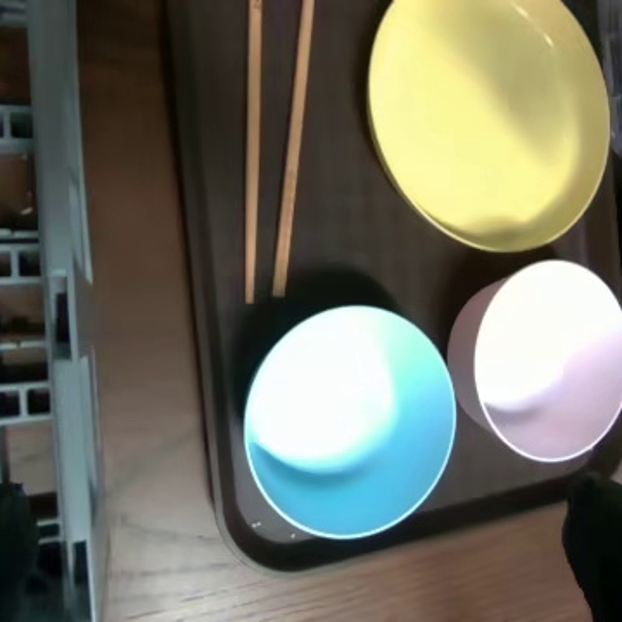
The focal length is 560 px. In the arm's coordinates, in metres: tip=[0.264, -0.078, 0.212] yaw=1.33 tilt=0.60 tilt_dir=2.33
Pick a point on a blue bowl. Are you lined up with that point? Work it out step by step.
Blue bowl: pixel (351, 420)
Spot straight below the gripper: (148, 388)
Offset right in the picture ~ 0.118 m
Offset up in the picture ~ -0.022 m
Picture right, in the arm's axes = (cos(yaw), sin(yaw)) = (cos(1.33), sin(1.33)) = (0.238, 0.971)
Picture up, in the arm's axes = (-sin(yaw), cos(yaw)) = (-0.971, 0.238)
Move = offset right * picture right + offset up * picture up = 0.118 * (0.238, 0.971) + (-0.022) * (-0.971, 0.238) = (0.049, 0.109) m
Target = tip + move = (0.264, -0.078) + (0.049, 0.109) = (0.313, 0.031) m
Length of the move = sqrt(0.049**2 + 0.109**2) = 0.120 m
Lined up (within 0.02 m)? 0.120 >= 0.02, so no
